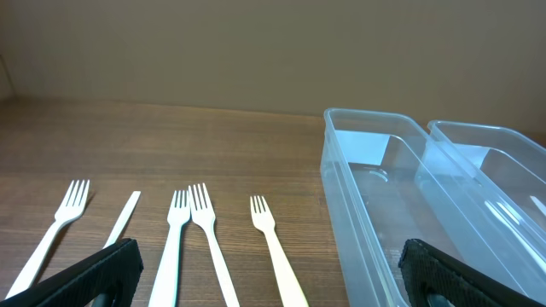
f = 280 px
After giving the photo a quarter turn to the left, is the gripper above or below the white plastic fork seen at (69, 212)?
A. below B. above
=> B. above
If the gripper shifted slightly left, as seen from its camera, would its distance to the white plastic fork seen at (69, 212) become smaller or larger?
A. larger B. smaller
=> B. smaller
